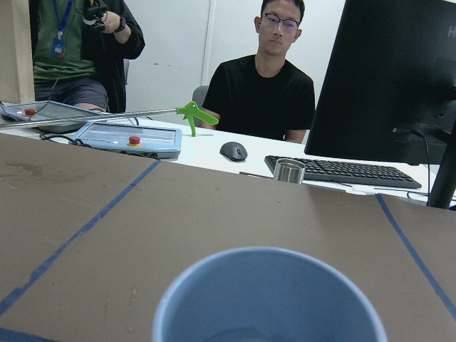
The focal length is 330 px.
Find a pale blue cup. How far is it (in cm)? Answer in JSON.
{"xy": [249, 293], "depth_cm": 16.6}
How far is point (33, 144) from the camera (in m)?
0.60
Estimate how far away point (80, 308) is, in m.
0.27
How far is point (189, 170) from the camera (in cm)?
58.8
